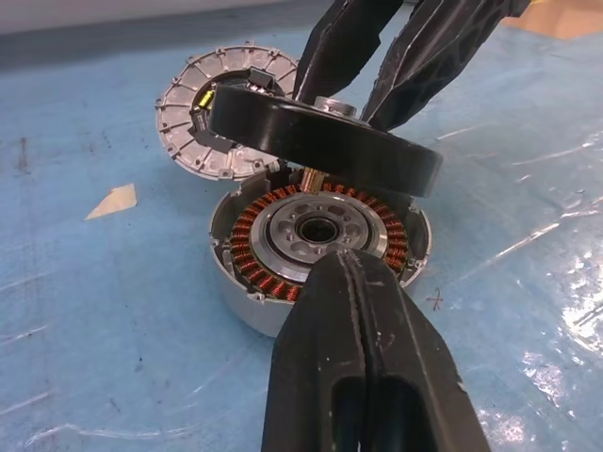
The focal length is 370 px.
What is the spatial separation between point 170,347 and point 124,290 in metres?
0.042

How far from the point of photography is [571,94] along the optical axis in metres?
0.355

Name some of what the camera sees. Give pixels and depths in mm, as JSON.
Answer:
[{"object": "motor housing", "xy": [282, 241], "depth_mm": 159}, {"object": "lid", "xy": [184, 104], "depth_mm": 210}]

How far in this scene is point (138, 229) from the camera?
8.23 inches

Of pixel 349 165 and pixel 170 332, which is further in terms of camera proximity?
pixel 170 332

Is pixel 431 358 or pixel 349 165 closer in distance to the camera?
pixel 431 358

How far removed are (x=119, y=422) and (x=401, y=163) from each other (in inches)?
5.23

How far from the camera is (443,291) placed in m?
0.179

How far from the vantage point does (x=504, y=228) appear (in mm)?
213

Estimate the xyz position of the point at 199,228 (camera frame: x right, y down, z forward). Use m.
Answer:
(-0.059, 0.000, 0.210)

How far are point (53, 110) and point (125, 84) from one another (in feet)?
0.242

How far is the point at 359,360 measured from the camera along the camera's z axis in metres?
0.060

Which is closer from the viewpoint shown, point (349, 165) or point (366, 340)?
point (366, 340)

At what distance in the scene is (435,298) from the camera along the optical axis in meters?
0.176

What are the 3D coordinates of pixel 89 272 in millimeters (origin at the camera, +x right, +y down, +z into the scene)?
(-108, 22, 184)

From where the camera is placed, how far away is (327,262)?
9.2 centimetres

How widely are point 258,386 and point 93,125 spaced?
0.265m

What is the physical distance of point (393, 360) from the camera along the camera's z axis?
6.1cm
